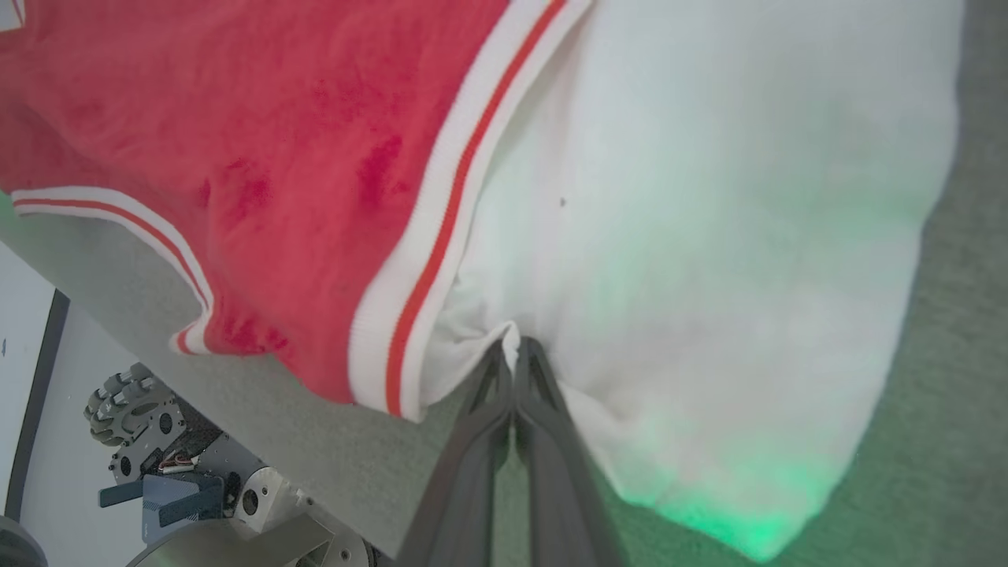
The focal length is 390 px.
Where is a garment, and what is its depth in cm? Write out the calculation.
Location: (722, 160)
Endpoints: (497, 149), (907, 299)
Apparent span = √((907 − 497)² + (299 − 149)²) = 437 px
Actual span ≈ 9.9 cm
Distance from the camera = focal length × actual span ÷ apparent span = 390 × 9.9 ÷ 437 = 8.8 cm
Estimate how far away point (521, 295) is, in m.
0.10
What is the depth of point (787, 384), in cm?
8.6
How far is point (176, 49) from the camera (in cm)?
14.1
